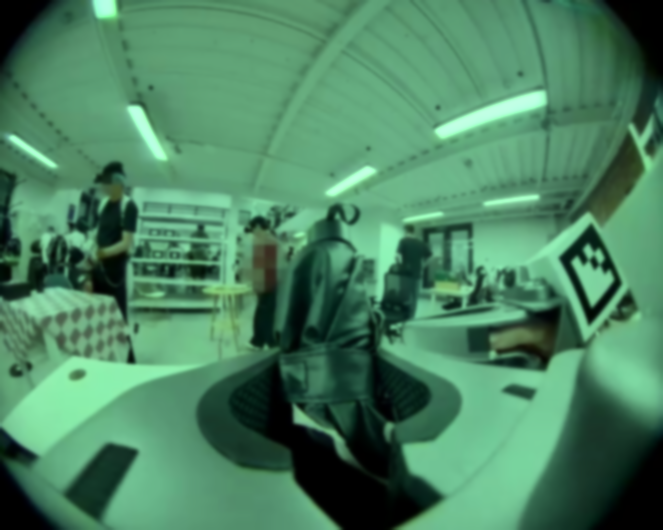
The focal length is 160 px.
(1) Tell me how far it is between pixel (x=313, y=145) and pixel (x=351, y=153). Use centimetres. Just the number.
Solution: 61
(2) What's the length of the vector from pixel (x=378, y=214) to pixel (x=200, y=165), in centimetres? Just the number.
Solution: 432
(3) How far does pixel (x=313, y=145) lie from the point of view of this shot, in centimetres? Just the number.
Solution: 214
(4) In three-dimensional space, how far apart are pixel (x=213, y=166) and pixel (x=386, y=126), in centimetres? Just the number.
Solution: 302
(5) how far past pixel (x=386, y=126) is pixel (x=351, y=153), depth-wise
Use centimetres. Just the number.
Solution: 61
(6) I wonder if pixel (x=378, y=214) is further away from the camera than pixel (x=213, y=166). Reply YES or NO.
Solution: YES
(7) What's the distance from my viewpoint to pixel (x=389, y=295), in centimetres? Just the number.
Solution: 241
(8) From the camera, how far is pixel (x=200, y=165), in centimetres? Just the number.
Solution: 232
